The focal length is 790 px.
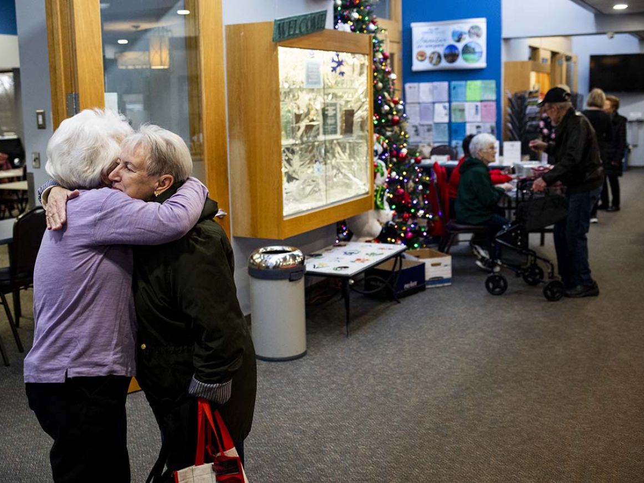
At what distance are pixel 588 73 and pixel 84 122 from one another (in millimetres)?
18963

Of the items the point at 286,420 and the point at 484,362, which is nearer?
the point at 286,420

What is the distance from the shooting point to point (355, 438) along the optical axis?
12.8 feet

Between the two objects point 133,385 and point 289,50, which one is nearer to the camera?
point 133,385

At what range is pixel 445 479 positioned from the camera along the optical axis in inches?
136

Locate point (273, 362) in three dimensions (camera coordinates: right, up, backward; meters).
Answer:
(-0.32, -0.79, -5.11)

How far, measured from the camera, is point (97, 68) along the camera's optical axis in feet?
14.2

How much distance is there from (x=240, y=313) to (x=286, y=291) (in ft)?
8.87

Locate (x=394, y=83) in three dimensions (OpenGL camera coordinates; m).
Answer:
(0.74, 1.61, -8.08)

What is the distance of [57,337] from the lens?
90.3 inches

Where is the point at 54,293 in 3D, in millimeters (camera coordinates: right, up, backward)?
(-774, -152, -2282)

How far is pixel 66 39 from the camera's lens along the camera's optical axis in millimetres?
4233

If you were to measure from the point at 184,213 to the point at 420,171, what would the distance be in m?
6.48

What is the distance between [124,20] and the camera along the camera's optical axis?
15.7ft

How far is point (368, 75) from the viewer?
6780 mm

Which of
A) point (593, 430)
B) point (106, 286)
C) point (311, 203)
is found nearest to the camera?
point (106, 286)

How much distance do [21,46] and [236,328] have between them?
361 centimetres

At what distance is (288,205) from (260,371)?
137cm

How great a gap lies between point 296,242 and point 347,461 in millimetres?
3221

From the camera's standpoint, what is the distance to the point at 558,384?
4.64 m

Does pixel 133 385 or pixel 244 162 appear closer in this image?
pixel 133 385

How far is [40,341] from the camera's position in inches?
91.4

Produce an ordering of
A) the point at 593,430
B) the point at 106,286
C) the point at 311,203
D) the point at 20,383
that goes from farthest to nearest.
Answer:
the point at 311,203
the point at 20,383
the point at 593,430
the point at 106,286
